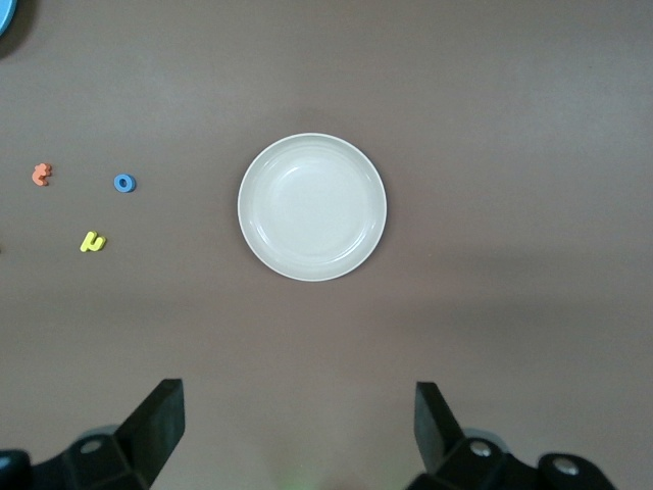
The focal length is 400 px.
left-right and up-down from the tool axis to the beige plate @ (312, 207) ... Left 0.8 cm; up 6.8 cm.
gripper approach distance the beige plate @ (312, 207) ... 39.3 cm.
